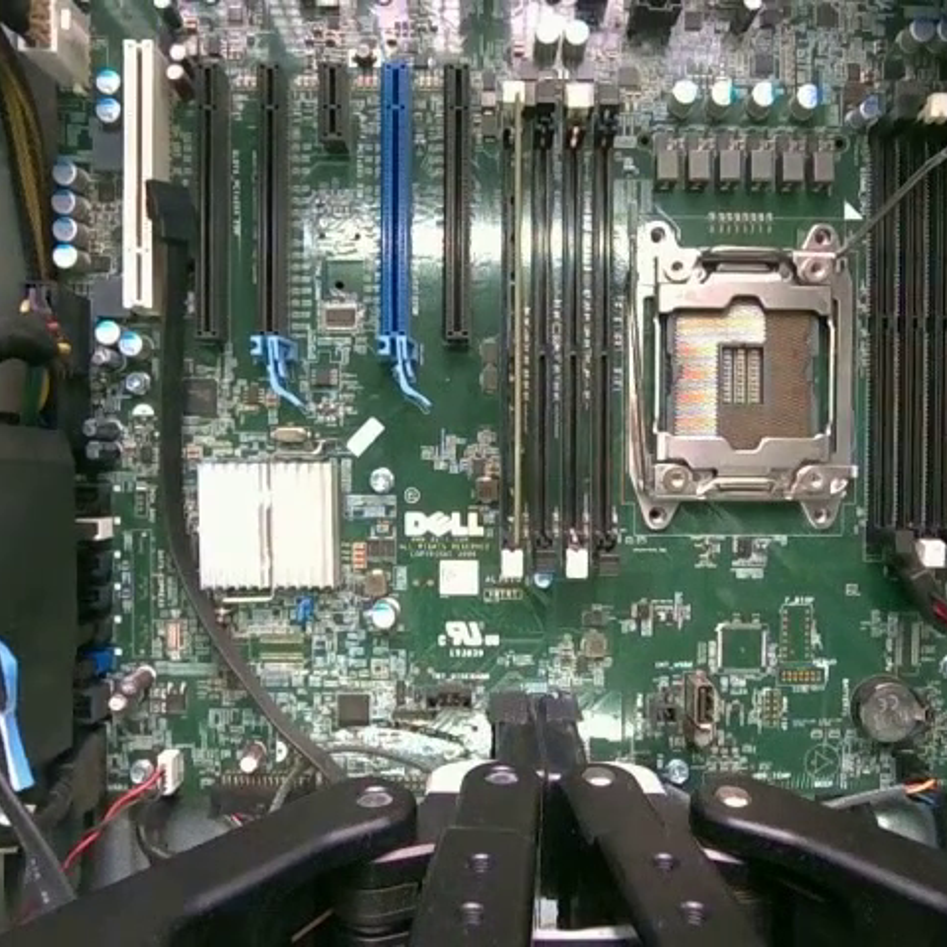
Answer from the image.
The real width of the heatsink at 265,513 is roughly 4.4 cm.
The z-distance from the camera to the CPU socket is 26.1 cm.
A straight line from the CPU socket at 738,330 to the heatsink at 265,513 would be 16.9 cm long.
